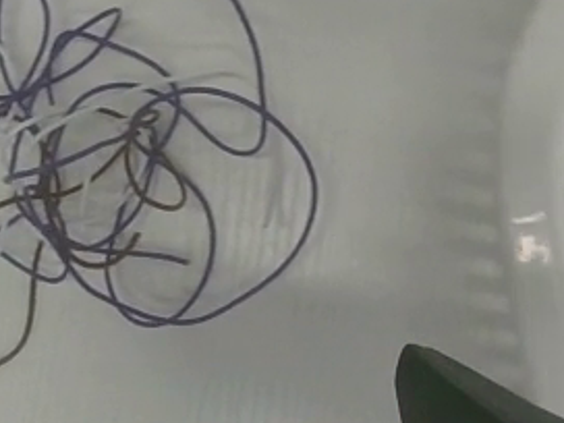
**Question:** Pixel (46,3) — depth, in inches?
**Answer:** It's 11.4 inches away.

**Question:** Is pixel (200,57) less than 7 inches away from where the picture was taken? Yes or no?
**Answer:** No.

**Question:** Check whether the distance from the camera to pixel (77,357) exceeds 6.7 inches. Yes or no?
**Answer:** Yes.

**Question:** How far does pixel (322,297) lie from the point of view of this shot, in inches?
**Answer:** Somewhere near 10.8 inches.

